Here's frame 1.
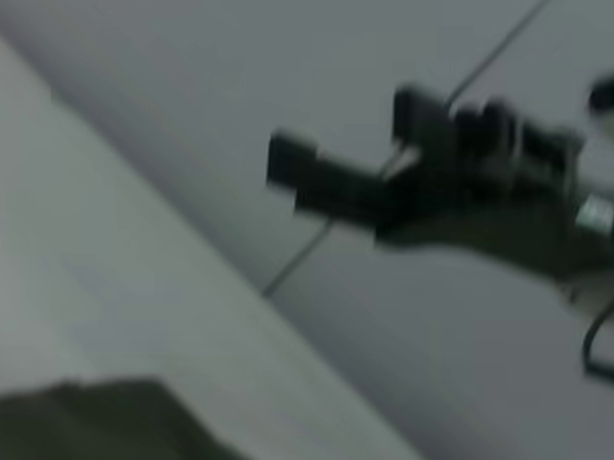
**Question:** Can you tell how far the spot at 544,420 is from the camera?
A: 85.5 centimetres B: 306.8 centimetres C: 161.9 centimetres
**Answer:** A

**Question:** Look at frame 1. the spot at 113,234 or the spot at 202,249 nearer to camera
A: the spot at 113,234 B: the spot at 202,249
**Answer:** A

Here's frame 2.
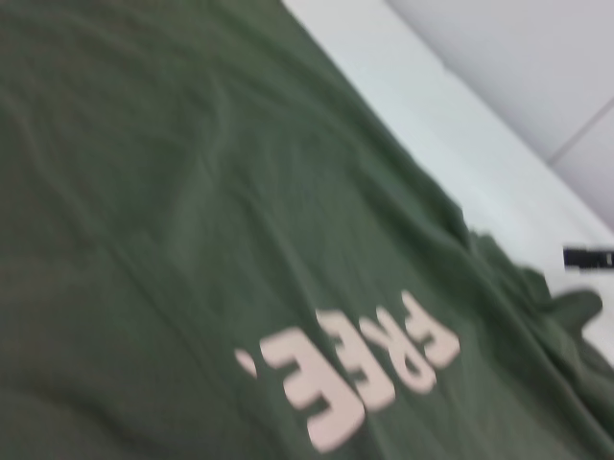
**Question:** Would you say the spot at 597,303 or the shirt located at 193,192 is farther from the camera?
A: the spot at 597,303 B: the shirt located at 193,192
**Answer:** A

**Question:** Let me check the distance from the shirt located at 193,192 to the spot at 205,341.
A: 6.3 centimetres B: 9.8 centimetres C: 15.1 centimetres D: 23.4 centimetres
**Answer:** B

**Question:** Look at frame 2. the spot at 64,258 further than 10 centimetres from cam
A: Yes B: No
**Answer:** A

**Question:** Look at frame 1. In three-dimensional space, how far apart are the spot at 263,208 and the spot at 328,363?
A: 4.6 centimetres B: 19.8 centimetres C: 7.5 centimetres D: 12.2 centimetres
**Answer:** D

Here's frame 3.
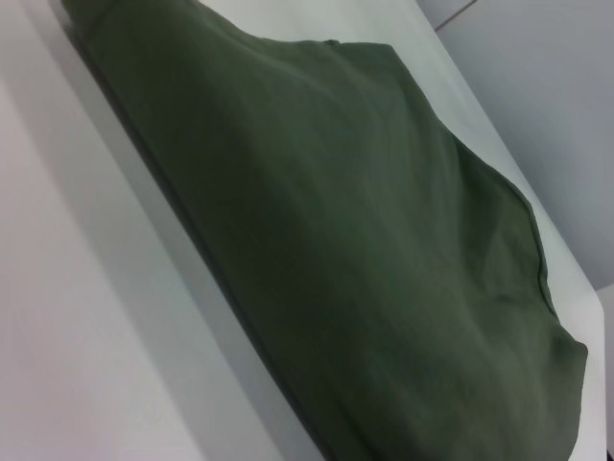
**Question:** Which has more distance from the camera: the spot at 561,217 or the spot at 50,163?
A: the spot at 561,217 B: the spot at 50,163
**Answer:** A

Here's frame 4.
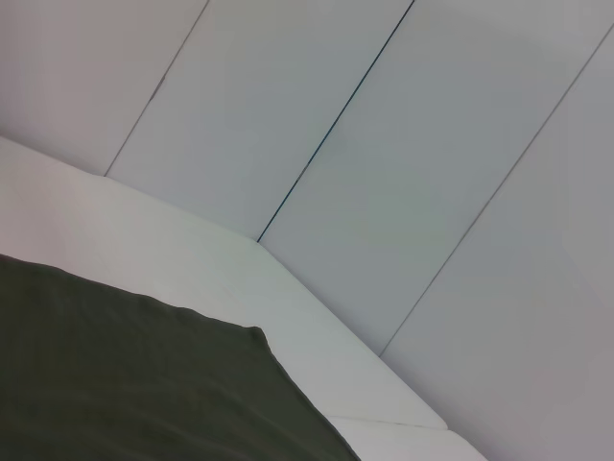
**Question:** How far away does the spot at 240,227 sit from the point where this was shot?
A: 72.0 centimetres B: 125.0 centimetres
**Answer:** B

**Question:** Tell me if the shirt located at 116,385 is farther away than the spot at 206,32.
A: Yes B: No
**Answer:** B

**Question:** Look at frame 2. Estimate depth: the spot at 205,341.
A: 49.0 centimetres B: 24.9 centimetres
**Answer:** B

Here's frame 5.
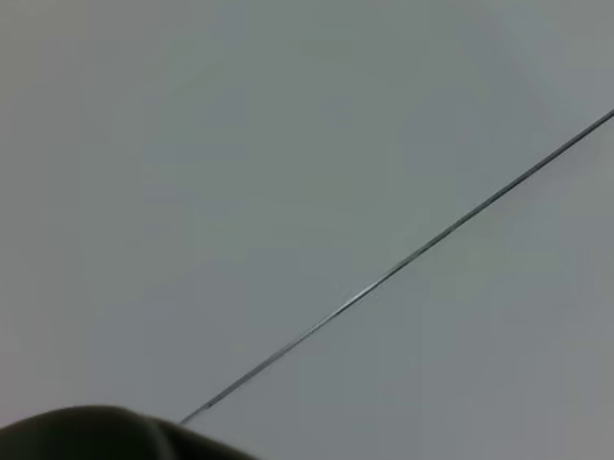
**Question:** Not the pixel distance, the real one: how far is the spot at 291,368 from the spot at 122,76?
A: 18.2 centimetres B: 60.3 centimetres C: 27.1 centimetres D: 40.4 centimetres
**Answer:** C

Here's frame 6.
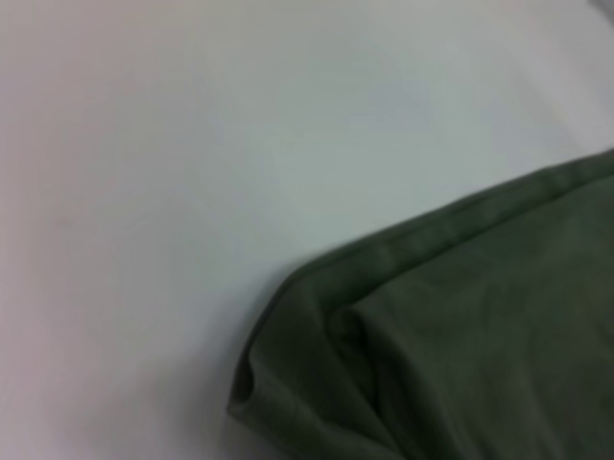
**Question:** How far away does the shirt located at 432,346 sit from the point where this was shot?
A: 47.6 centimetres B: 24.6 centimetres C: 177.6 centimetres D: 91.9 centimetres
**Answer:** B

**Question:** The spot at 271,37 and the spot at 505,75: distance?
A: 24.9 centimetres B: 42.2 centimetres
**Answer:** A

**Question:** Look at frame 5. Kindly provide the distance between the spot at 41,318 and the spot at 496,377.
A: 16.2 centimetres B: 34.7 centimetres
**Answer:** B

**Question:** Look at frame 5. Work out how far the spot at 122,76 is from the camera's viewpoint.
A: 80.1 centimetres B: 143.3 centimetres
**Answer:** A

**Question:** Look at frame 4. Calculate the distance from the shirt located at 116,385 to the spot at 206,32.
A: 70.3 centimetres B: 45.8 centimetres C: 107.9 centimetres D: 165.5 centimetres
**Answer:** A

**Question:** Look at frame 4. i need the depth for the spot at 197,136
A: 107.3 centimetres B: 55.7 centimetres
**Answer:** A

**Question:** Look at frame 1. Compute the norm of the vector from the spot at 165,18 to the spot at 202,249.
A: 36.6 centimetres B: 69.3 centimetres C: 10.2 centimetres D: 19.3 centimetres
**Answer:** D

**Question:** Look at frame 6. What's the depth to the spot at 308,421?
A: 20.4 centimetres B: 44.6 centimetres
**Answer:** A

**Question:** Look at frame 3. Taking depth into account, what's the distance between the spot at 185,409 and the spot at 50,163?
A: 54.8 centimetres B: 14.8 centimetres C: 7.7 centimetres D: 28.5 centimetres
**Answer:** C

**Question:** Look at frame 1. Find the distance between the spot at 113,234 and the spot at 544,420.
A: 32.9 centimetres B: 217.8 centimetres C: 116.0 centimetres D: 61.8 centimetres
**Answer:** A

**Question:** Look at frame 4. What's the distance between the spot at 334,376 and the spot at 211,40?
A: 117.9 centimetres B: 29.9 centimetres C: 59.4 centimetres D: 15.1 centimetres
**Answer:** C

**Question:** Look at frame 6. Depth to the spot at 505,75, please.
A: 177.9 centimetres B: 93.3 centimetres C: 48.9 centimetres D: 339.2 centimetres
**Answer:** C

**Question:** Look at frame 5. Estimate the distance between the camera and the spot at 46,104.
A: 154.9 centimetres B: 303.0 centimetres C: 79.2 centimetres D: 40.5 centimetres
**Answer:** C

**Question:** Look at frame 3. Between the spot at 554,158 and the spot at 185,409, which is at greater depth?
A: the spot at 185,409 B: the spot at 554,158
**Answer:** B

